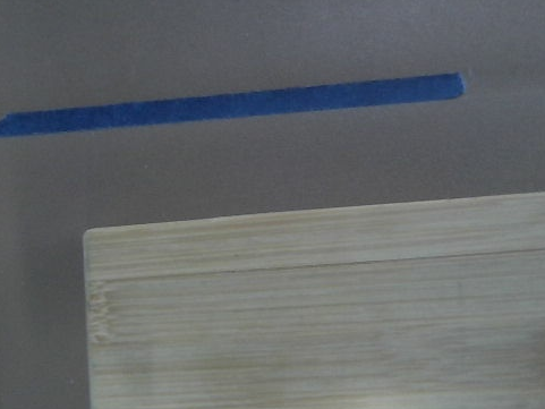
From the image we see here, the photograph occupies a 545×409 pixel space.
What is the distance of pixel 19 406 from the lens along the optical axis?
0.213 meters

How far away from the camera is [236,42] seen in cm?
21.2

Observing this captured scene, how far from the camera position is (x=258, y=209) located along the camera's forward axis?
20.8 cm

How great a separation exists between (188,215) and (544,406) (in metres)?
0.144

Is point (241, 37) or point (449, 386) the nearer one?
point (449, 386)

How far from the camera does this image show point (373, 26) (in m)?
0.207

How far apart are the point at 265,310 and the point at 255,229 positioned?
3.0 cm

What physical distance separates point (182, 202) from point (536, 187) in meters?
0.136

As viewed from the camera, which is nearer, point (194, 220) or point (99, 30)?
point (194, 220)

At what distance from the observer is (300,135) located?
208 mm

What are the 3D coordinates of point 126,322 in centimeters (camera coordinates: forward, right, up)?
(19.4, -5.4, -4.3)

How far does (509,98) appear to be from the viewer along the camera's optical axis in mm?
201

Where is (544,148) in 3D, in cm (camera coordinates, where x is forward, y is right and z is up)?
(19.9, 10.3, 2.1)

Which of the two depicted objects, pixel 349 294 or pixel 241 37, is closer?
pixel 349 294

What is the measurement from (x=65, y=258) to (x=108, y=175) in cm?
3.8

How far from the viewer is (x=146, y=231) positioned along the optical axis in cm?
19.6

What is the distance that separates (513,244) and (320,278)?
0.068 metres

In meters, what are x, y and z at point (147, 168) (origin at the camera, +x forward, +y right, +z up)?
(0.212, -0.051, 0.015)

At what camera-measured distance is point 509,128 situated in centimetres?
20.1

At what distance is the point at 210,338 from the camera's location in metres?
0.190

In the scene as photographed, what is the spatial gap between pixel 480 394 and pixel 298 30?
0.151 metres
